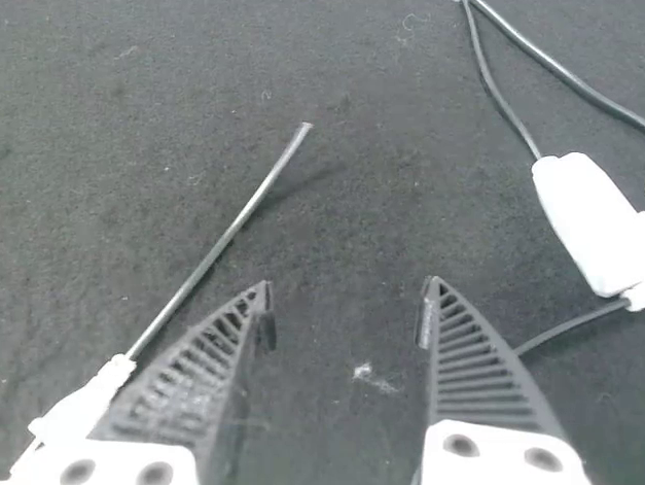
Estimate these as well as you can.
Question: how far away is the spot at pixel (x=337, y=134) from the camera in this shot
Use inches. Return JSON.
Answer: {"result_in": 9}

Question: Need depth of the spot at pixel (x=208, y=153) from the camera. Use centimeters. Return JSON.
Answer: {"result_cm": 24}

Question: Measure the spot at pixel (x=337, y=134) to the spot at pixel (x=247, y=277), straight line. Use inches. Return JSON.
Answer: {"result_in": 3}

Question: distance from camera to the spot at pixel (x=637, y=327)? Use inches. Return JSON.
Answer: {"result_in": 7}

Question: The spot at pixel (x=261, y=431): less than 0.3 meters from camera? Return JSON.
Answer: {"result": true}

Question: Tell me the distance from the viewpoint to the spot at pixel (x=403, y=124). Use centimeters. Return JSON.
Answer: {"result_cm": 23}

